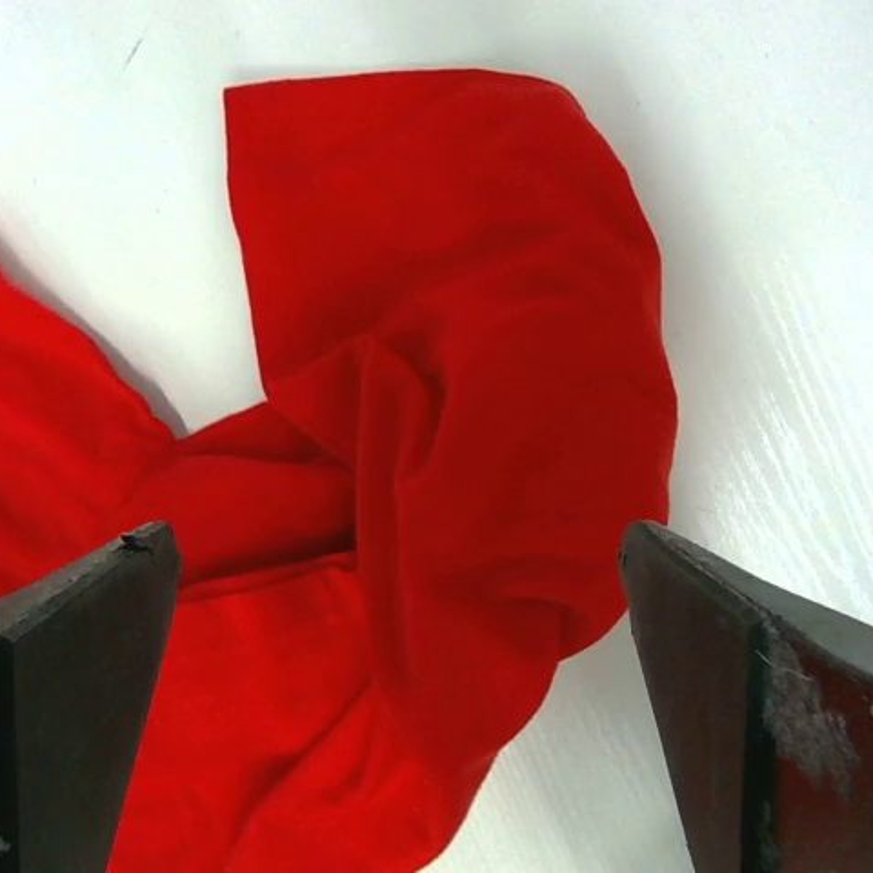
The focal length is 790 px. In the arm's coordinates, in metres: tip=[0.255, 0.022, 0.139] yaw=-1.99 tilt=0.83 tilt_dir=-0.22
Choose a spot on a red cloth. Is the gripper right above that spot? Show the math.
Red cloth: pixel (402, 508)
Where the gripper would land: (452, 496)
Error right in the picture ≈ -0.013 m
Error up in the picture ≈ -0.003 m
Picture right, in the arm's axes = (cos(yaw), sin(yaw)) = (cos(-1.99), sin(-1.99)) = (-0.407, -0.913)
Picture up, in the arm's axes = (-sin(yaw), cos(yaw)) = (0.913, -0.407)
Move = error right · picture right + error up · picture up = -0.013 · (-0.407, -0.913) + (-0.003) · (0.913, -0.407) = (0.003, 0.013) m
Target = tip + move = (0.255, 0.022) + (0.003, 0.013) = (0.258, 0.035) m
Length of the move = √(0.003² + 0.013²) = 0.013 m
Lined up (within 0.02 m)? 0.013 < 0.02, so yes
